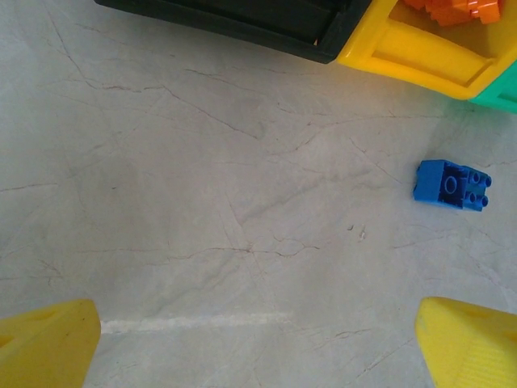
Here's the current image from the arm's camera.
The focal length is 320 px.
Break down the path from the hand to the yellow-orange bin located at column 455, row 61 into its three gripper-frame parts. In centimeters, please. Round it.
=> Right 12 centimetres, up 6 centimetres, forward 14 centimetres
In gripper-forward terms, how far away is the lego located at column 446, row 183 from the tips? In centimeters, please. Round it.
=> 15 centimetres
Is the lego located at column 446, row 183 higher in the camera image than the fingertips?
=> Yes
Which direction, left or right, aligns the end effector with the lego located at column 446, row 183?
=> Right
